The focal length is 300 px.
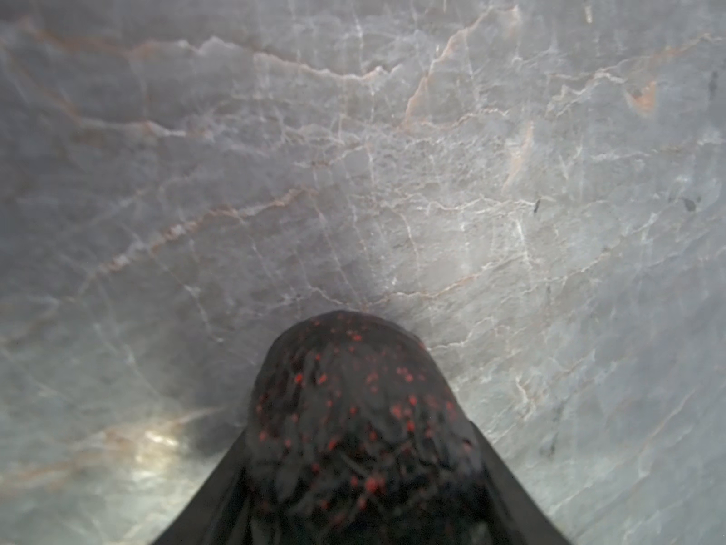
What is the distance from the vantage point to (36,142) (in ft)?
0.237

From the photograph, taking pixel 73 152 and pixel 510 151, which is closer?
pixel 73 152

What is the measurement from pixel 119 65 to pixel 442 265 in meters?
0.113

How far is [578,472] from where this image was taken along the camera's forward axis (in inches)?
6.61

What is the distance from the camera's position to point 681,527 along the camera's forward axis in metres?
0.217

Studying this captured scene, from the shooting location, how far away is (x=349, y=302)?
0.353ft

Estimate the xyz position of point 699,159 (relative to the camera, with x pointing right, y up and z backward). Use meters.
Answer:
(0.176, 0.056, -0.167)

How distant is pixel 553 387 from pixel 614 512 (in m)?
0.102

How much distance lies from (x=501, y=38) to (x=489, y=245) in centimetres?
7.2

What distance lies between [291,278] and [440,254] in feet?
0.186

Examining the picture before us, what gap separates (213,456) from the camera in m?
0.098

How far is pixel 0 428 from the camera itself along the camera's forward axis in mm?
78

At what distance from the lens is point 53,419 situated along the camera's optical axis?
82mm

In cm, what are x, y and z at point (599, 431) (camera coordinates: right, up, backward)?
(12.6, -7.9, -16.9)

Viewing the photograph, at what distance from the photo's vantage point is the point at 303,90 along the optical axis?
9.2 cm

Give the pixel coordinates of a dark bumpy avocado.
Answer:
[356, 401]

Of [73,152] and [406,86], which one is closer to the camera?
[73,152]
